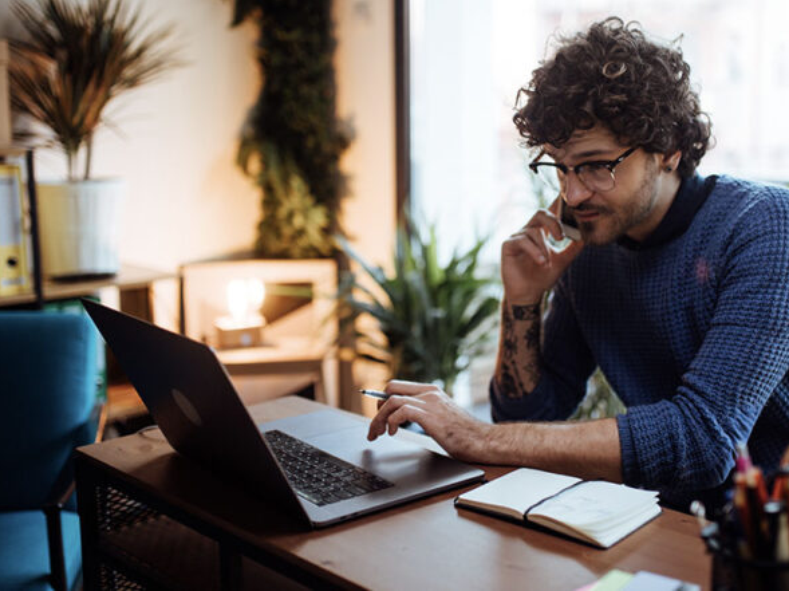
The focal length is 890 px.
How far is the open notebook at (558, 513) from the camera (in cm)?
118.9
